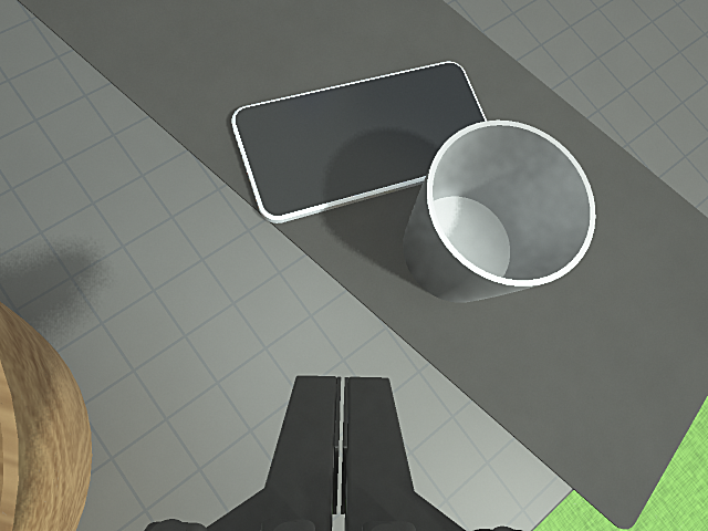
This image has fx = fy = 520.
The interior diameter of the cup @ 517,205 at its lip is 77 mm.
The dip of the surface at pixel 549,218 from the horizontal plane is 84 deg.
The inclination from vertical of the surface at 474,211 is 90 deg.
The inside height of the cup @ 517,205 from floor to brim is 71 mm.
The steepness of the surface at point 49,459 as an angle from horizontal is 86 deg.
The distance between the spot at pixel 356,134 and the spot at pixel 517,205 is 104 mm.
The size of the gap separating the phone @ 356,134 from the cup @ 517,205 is 11 mm.
